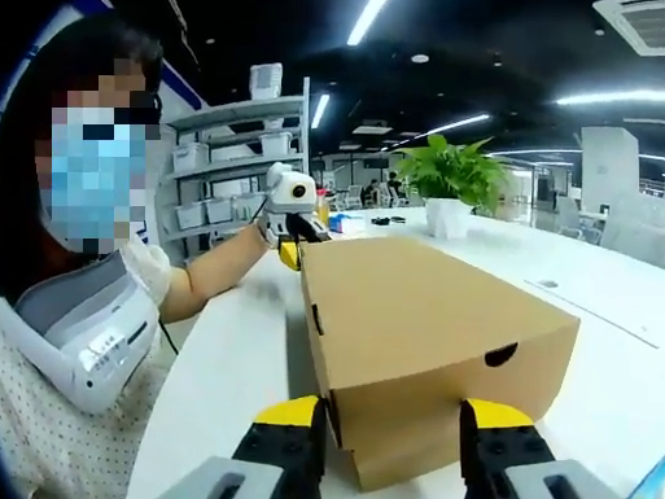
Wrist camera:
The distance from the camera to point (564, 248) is 66.3 centimetres.
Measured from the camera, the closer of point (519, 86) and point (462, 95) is point (519, 86).
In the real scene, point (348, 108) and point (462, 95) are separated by 205.7 centimetres, point to point.
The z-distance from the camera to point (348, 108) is 462.4 centimetres.
